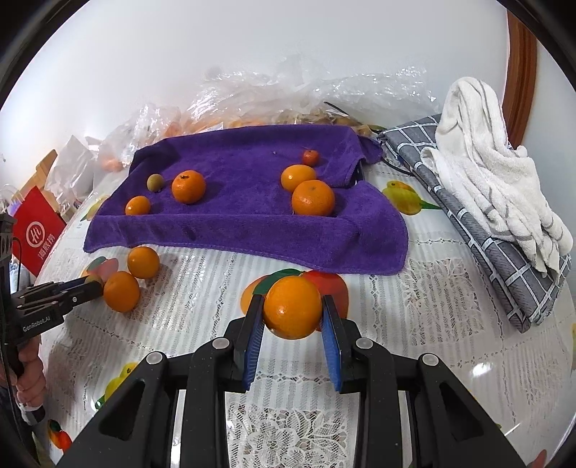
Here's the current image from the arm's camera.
<question>Depth-wise, which is further back, the point at x=130, y=195 or the point at x=319, y=409? Format: JSON</question>
<answer>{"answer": "point at x=130, y=195"}</answer>
<question>Could you estimate how far the point at x=217, y=156 is from the camera in cm? Format: JSON</question>
<answer>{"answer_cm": 32.0}</answer>
<question>How far is the point at x=433, y=99 located from the point at x=319, y=409 in cm? Format: JSON</question>
<answer>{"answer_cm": 40.4}</answer>
<question>How far is the point at x=324, y=158 located from the point at x=152, y=139 in cm? Format: JSON</question>
<answer>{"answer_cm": 33.0}</answer>
<question>Please compare the point at x=324, y=158 and the point at x=152, y=139 and say which is nearer to the camera. Format: JSON</question>
<answer>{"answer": "point at x=324, y=158"}</answer>
<question>Kindly provide the distance between the point at x=289, y=82 and the point at x=130, y=195. (Unit: cm) Format: JSON</question>
<answer>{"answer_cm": 30.5}</answer>
